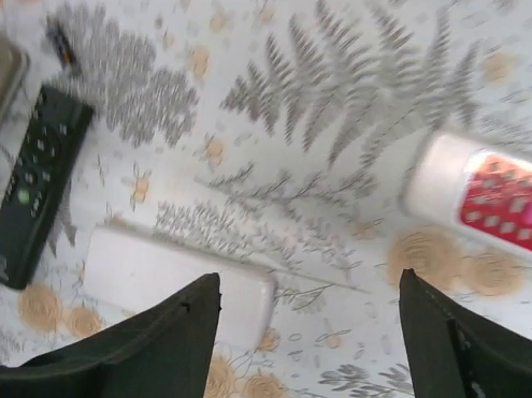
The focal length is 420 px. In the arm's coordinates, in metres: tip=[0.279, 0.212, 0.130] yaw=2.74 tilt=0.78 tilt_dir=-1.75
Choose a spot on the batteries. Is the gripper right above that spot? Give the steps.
Batteries: pixel (60, 43)
Going straight down, the gripper lands at: (353, 239)
Offset right in the picture ≈ -0.203 m
Offset up in the picture ≈ 0.132 m
Picture right, in the arm's axes = (cos(yaw), sin(yaw)) = (cos(2.74), sin(2.74)) = (-0.920, 0.391)
Picture up, in the arm's axes = (-sin(yaw), cos(yaw)) = (-0.391, -0.920)
Move = offset right × picture right + offset up × picture up = -0.203 × (-0.920, 0.391) + 0.132 × (-0.391, -0.920) = (0.135, -0.201) m
Target = tip + move = (0.279, 0.212) + (0.135, -0.201) = (0.414, 0.011) m
Distance to move = √(0.135² + (-0.201)²) = 0.242 m
Lined up (within 0.02 m)? 0.242 ≥ 0.02, so no
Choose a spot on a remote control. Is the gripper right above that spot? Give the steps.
Remote control: pixel (168, 279)
Going straight down, the gripper lands at: (353, 239)
Offset right in the picture ≈ -0.121 m
Offset up in the picture ≈ -0.028 m
Picture right, in the arm's axes = (cos(yaw), sin(yaw)) = (cos(2.74), sin(2.74)) = (-0.920, 0.391)
Picture up, in the arm's axes = (-sin(yaw), cos(yaw)) = (-0.391, -0.920)
Move = offset right × picture right + offset up × picture up = -0.121 × (-0.920, 0.391) + (-0.028) × (-0.391, -0.920) = (0.122, -0.022) m
Target = tip + move = (0.279, 0.212) + (0.122, -0.022) = (0.401, 0.190) m
Distance to move = √(0.122² + (-0.022)²) = 0.124 m
Lined up (within 0.02 m)? 0.124 ≥ 0.02, so no
